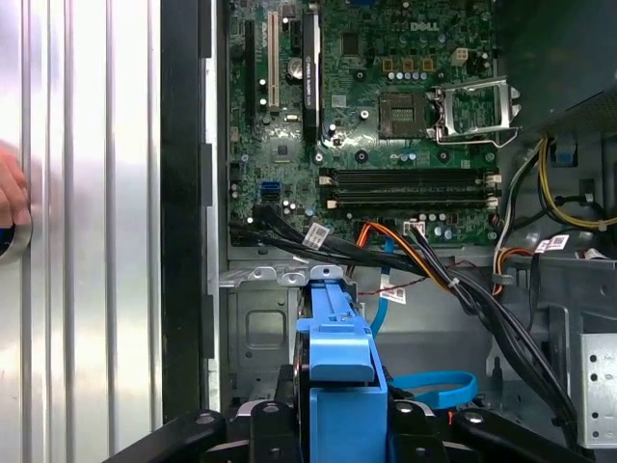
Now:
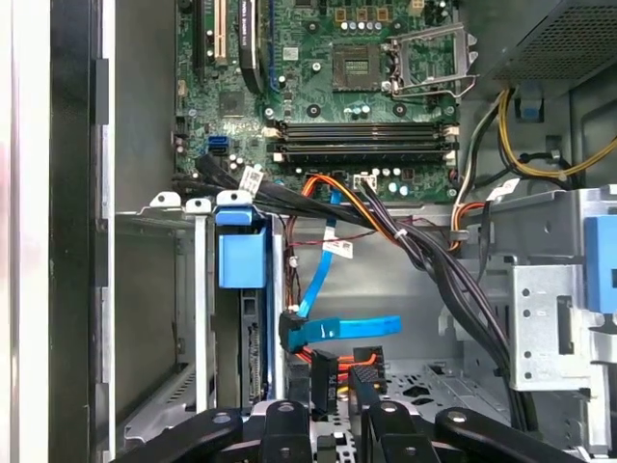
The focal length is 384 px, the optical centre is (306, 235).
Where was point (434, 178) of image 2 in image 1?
[475, 222]
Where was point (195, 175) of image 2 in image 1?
[249, 219]
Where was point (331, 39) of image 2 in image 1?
[377, 87]
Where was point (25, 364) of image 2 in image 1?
[81, 398]
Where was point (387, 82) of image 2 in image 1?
[431, 129]
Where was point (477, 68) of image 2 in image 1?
[520, 120]
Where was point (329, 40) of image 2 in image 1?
[375, 88]
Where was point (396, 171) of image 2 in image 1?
[442, 216]
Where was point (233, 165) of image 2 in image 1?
[287, 210]
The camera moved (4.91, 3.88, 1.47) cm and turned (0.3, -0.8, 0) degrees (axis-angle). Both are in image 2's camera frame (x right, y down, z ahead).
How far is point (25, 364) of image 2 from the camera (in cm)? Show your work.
Match in image 1: (81, 398)
Lens distortion: small
With the camera's turn undone = (81, 398) rotated by (-0.3, 0.8, 0) degrees = (88, 399)
Disparity in x = 88 - 25 = 63 px
Pixels from centre = 88 - 306 = -218 px
Depth = (focal length × move right - pixels from centre × move ahead) / disparity = (384 × 4.91 - (-218) × 1.47) / 63 = (1885.44 - (-320.46)) / 63 = 2205.9 / 63 = 35.0 cm
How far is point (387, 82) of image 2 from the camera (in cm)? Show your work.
Match in image 1: (431, 129)
Lens distortion: small
With the camera's turn undone = (431, 129) rotated by (-0.3, 0.8, 0) degrees = (437, 131)
Disparity in x = 437 - 387 = 50 px
Pixels from centre = 437 - 306 = 131 px
Depth = (focal length × move right - pixels from centre × move ahead) / disparity = (384 × 4.91 - 131 × 1.47) / 50 = (1885.44 - 192.57) / 50 = 1692.87 / 50 = 33.9 cm
